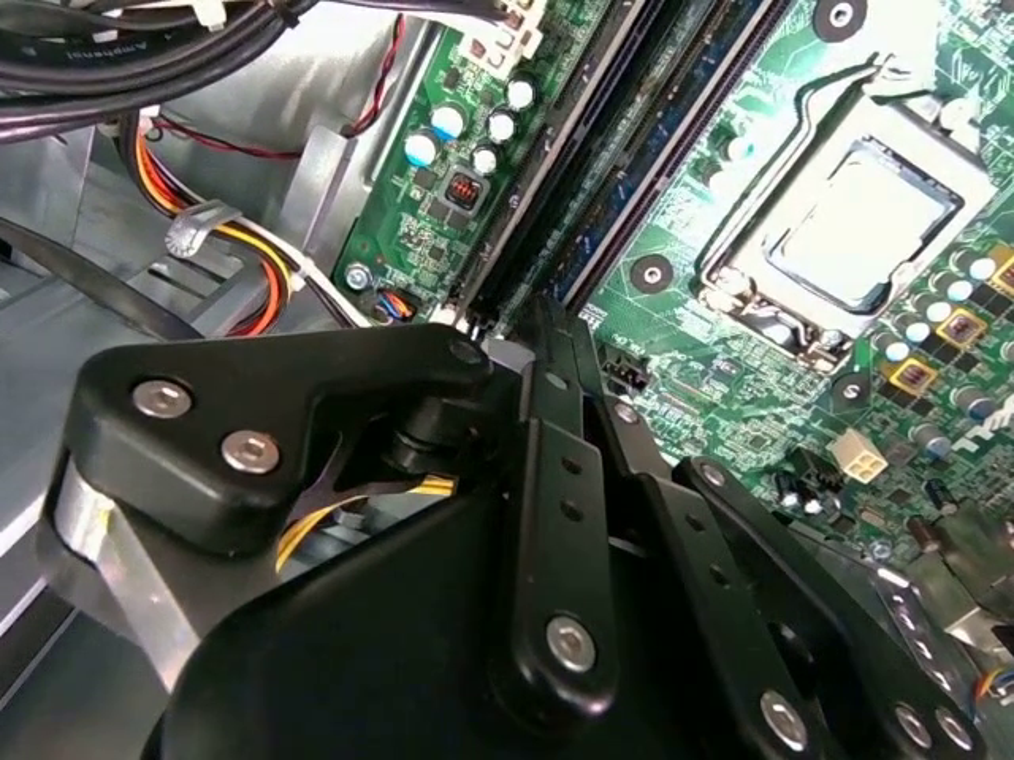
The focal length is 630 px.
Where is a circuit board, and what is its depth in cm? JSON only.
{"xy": [414, 238], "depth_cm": 17.8}
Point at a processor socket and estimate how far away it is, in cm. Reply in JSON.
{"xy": [867, 193], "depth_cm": 16.0}
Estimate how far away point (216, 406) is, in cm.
7.7
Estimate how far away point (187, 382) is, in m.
0.078
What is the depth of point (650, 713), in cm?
6.9
